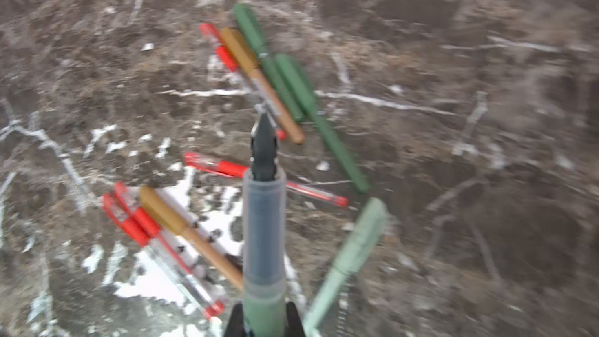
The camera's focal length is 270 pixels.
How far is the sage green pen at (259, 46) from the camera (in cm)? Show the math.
Physical size ~ 13.7 cm
Edge pixels: (237, 3), (298, 122)
Apparent size = sqrt((298 - 237)**2 + (122 - 3)**2) = 134 px
Depth = focal length * physical size / apparent size = 270 * 13.7 / 134 = 27.6 cm
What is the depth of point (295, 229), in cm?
23.0
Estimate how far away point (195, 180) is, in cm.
26.0
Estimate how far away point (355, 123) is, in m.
0.24
